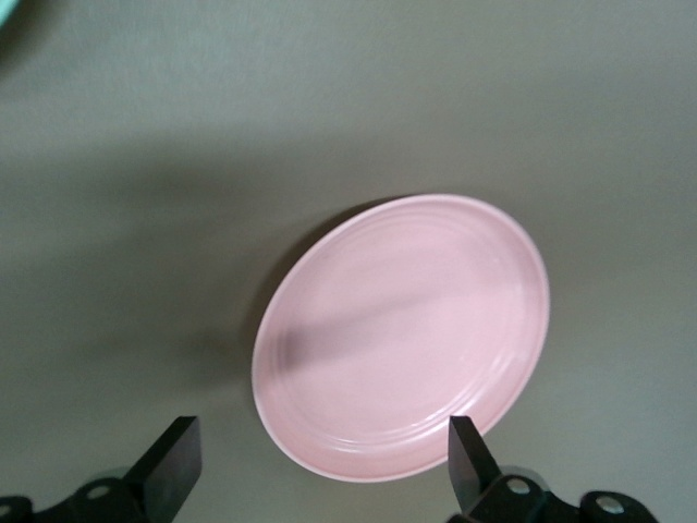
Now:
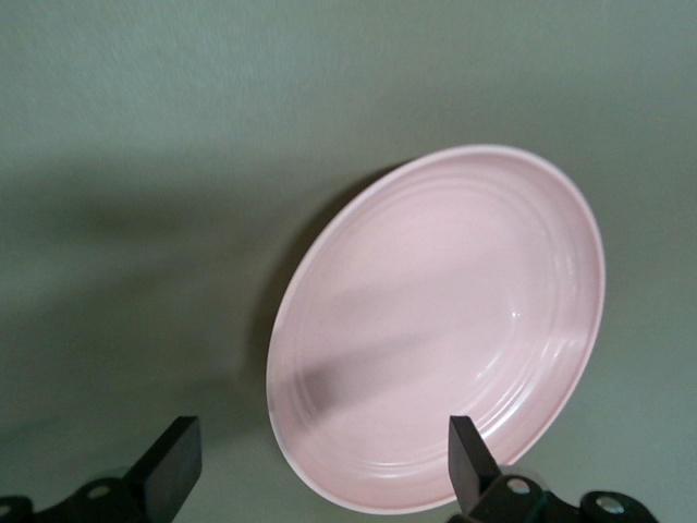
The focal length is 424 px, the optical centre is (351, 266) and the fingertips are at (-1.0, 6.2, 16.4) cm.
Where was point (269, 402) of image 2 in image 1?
[254, 353]
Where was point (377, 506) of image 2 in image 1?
[334, 471]
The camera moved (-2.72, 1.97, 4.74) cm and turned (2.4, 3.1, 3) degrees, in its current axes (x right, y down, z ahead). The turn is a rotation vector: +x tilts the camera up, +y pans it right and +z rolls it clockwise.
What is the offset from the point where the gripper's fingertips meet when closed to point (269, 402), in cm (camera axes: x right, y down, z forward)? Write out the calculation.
In image 1: (254, 353)
Lens distortion: small
With the camera's turn undone = (254, 353) rotated by (-2.4, -3.1, -3) degrees = (234, 379)
Parallax in x = 234 − 269 = -35 px
Pixels from centre = 234 − 351 = -117 px
Depth = (focal length × move right − pixels from centre × move ahead) ÷ parallax = (424 × (-2.72) − (-117) × 4.74) ÷ (-35) = (-1153.28 − (-554.58)) ÷ (-35) = -598.7 ÷ (-35) = 17.1 cm
Right of the camera = (x − centre x) × depth ÷ focal length = (269 − 351) × 17.1 ÷ 424 = -3.3 cm
Down from the camera = (y − centre y) × depth ÷ focal length = (402 − 266) × 17.1 ÷ 424 = 5.5 cm
Offset = (right, down, depth) − fingertips = (-3.3, 5.5, 17.1) − (-1.0, 6.2, 16.4) = (-2.3, -0.7, 0.7) cm
Between the fingers? maybe
